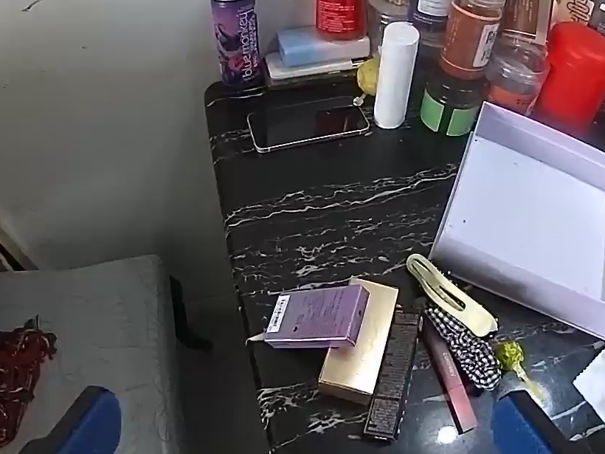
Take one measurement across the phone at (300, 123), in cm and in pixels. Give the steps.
True size ≈ 14.4 cm
Edges: (251, 133), (362, 112)
Apparent size = √((362 − 251)² + (133 − 112)²) = 113 px
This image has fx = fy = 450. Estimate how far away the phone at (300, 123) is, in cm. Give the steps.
Distance = focal length × true size / apparent size = 450 × 14.4 / 113 = 57.3 cm
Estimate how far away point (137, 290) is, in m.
0.746
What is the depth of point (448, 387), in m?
0.367
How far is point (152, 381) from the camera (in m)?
0.665
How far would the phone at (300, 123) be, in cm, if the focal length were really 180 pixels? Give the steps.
Distance = focal length × true size / apparent size = 180 × 14.4 / 113 = 22.9 cm
